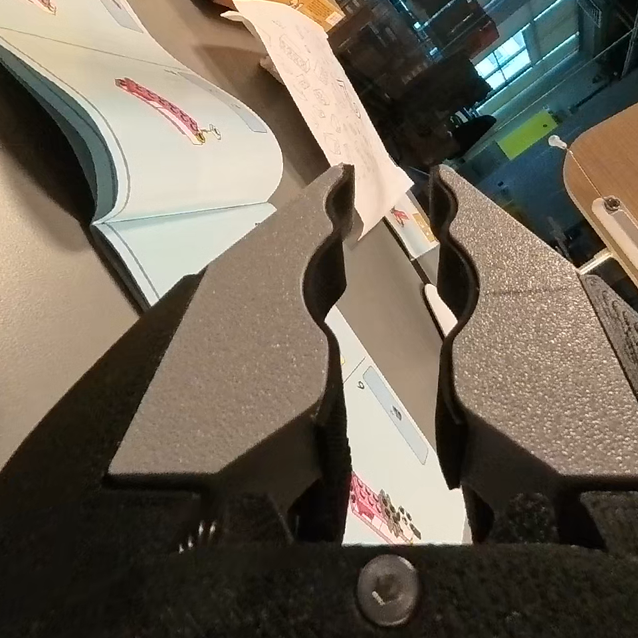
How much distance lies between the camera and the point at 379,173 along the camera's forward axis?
47.0 centimetres

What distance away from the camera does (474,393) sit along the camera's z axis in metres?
0.075

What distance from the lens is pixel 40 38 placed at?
0.213m

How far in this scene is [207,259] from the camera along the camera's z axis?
23.0cm

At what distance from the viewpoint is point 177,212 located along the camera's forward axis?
0.753 ft

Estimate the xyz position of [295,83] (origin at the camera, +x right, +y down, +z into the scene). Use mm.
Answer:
(-15, -170, 364)

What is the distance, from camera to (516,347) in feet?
0.261

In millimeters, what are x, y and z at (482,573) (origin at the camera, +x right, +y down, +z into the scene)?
(16, 24, 55)

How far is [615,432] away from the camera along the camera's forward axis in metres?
0.067

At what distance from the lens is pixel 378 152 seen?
519 mm

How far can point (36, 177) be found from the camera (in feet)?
0.604

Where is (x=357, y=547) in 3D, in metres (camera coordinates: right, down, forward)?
(0.005, 0.022, 0.058)
